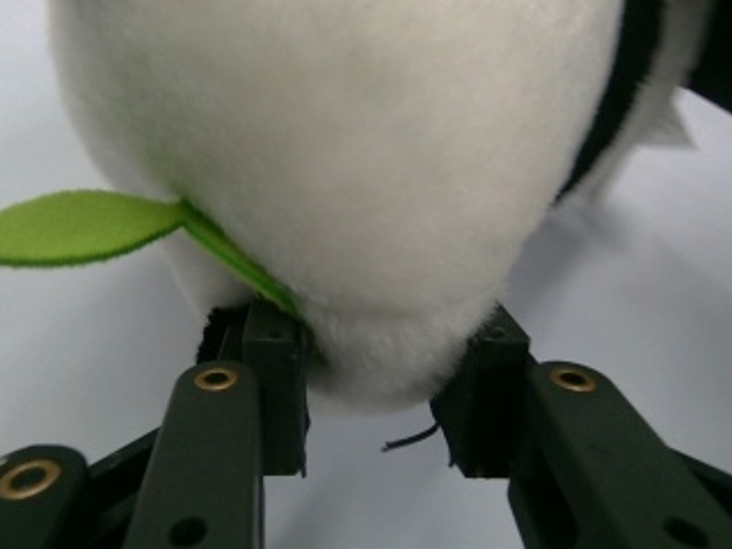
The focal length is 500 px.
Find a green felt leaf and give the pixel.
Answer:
(51, 225)

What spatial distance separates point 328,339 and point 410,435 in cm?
8.3

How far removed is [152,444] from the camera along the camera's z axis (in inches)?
2.62

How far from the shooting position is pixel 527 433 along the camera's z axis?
7.5 cm

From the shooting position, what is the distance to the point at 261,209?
8.4 cm

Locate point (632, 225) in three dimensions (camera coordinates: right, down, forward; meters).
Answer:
(0.143, -0.027, 0.282)

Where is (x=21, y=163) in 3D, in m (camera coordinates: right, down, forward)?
(-0.123, -0.040, 0.166)

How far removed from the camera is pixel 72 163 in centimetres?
17.4

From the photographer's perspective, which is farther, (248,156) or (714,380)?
(714,380)

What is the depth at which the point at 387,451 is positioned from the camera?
0.494 ft

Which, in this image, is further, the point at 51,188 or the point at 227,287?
the point at 51,188

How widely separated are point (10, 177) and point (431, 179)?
0.506 feet

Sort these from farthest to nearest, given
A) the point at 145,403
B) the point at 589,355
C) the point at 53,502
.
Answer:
the point at 589,355
the point at 145,403
the point at 53,502

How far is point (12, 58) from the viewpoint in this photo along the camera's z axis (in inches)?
7.73

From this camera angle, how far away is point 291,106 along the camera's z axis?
3.14 inches

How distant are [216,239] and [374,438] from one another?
0.093 meters

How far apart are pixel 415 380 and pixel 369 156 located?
4.0cm

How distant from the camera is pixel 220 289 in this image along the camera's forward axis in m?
0.097
